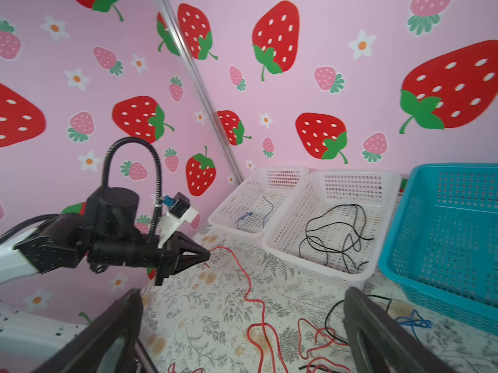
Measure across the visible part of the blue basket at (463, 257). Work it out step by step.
Physical size ≈ 32.9 cm
Opposite edges: (462, 163), (462, 321)
Size in pixels = 321 − 163 = 158 px
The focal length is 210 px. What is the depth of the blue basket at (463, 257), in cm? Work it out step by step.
Distance = focal length × physical size / size in pixels = 210 × 32.9 / 158 = 43.7 cm
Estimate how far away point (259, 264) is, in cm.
63.8
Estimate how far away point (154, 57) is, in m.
0.815
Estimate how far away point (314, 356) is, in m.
0.403
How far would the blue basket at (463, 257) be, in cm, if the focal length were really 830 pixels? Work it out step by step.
Distance = focal length × physical size / size in pixels = 830 × 32.9 / 158 = 172.8 cm
